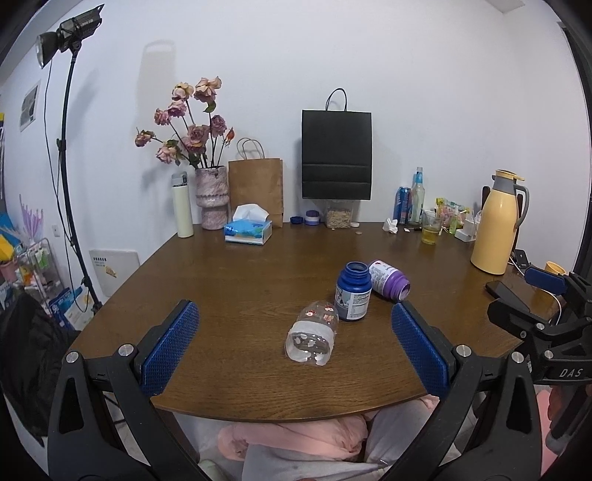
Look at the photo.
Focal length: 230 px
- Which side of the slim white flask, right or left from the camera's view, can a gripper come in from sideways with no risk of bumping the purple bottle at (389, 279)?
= left
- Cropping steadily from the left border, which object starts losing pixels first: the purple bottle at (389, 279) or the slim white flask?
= the slim white flask
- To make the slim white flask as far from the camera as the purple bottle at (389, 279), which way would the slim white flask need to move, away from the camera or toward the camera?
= toward the camera
